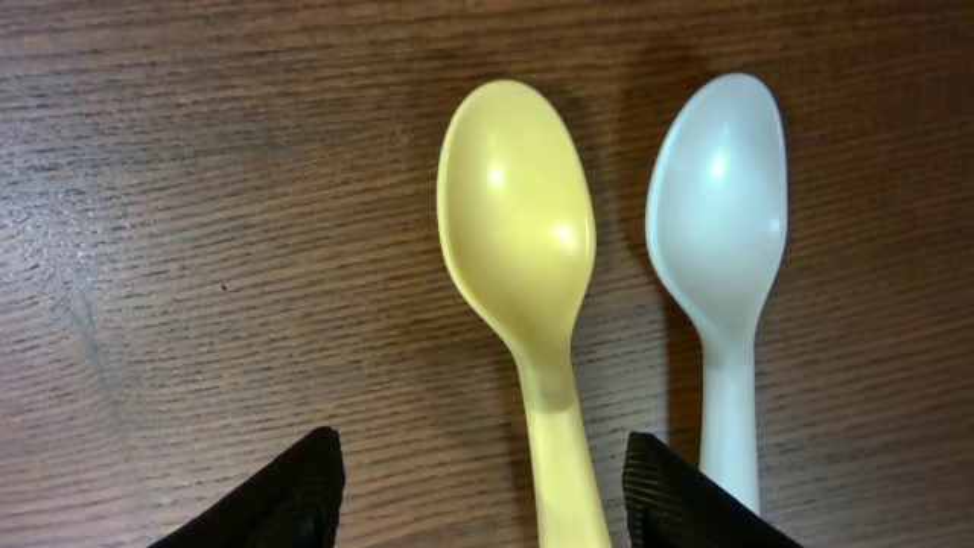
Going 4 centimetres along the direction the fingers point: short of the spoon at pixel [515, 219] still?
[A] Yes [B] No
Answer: B
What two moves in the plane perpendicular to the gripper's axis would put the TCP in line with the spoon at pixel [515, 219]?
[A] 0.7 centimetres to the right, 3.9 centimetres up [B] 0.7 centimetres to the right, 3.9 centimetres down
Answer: A
